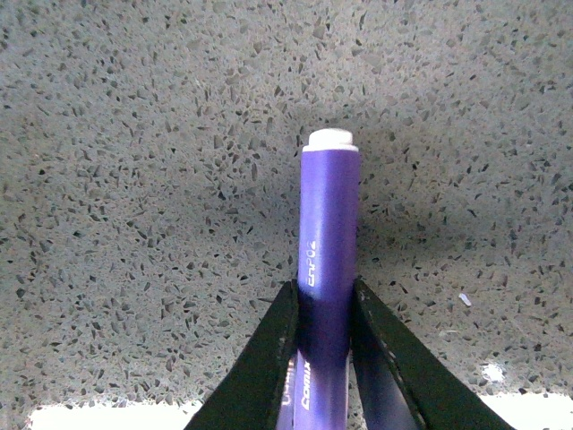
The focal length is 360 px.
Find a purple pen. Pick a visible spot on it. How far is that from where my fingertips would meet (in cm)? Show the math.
Where the fingertips would meet: at (317, 295), depth ≈ 10.2 cm
Purple pen: at (331, 159), depth ≈ 8.7 cm
Forward = object depth - fingertip depth = 8.7 - 10.2 = -1.5 cm
Right of the fingertips ≈ 0.2 cm
Down from the fingertips ≈ -3.6 cm
Total distance = sqrt(forward^2 + right^2 + down^2) = sqrt((-1.5)^2 + 0.2^2 + (-3.6)^2) = 3.9 cm
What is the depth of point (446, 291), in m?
0.106
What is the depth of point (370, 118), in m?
0.104
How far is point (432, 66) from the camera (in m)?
0.102
